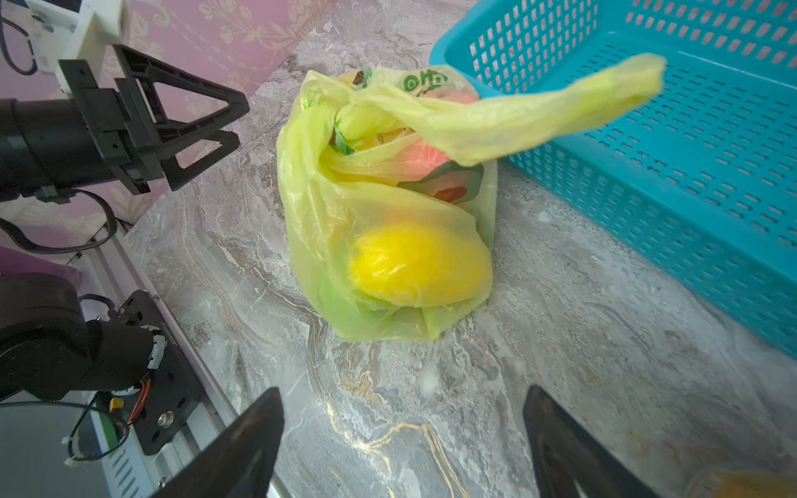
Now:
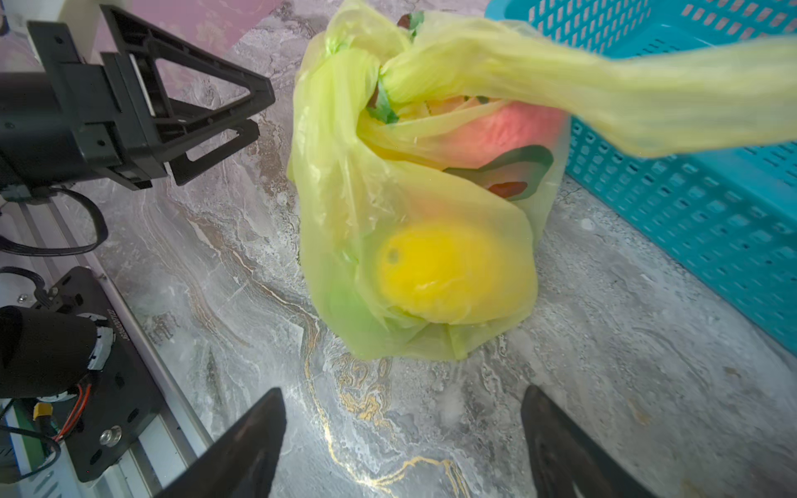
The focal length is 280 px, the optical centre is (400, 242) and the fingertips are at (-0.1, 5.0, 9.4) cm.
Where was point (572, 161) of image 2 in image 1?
[525, 164]
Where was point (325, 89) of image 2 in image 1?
[296, 136]
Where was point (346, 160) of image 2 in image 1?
[309, 186]
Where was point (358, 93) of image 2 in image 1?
[318, 138]
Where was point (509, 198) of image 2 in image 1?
[453, 201]
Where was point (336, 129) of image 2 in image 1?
[303, 165]
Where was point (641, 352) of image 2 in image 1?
[591, 323]
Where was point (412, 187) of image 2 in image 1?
[359, 200]
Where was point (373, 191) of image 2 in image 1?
[330, 205]
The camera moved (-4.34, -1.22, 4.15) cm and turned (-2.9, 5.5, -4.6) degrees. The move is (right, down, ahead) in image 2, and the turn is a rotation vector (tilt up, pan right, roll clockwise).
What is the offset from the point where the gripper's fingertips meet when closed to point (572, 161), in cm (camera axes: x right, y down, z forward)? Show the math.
Same point in image 1: (525, 164)
Lens distortion: small
With the camera's turn undone = (525, 164) rotated by (2.9, -5.5, 4.6) degrees = (502, 161)
Shift in x = 502 − 572 = -70 px
Pixels from centre = 502 − 400 = 102 px
Depth = (focal length × move right − pixels from centre × move ahead) ÷ shift = (280 × (-4.34) − 102 × 4.15) ÷ (-70) = (-1215.2 − 423.3) ÷ (-70) = -1638.5 ÷ (-70) = 23.4 cm
Right of the camera ≈ 14.4 cm
Down from the camera ≈ -6.3 cm
Offset = (right, down, depth) − fingertips = (14.4, -6.3, 23.4) − (-0.1, 5.0, 9.4) = (14.5, -11.3, 14.0) cm
If I closed now, would that point be between the fingertips? no
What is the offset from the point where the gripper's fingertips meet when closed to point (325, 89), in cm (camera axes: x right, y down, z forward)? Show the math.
Same point in image 1: (296, 136)
Lens distortion: small
With the camera's turn undone = (296, 136) rotated by (2.9, -5.5, 4.6) degrees = (272, 105)
Shift in x = 272 − 325 = -53 px
Pixels from centre = 272 − 400 = -128 px
Depth = (focal length × move right − pixels from centre × move ahead) ÷ shift = (280 × (-4.34) − (-128) × 4.15) ÷ (-53) = (-1215.2 − (-531.2)) ÷ (-53) = -684 ÷ (-53) = 12.9 cm
Right of the camera ≈ -3.5 cm
Down from the camera ≈ -6.6 cm
Offset = (right, down, depth) − fingertips = (-3.5, -6.6, 12.9) − (-0.1, 5.0, 9.4) = (-3.4, -11.6, 3.5) cm
If I closed now, would that point be between the fingertips? no
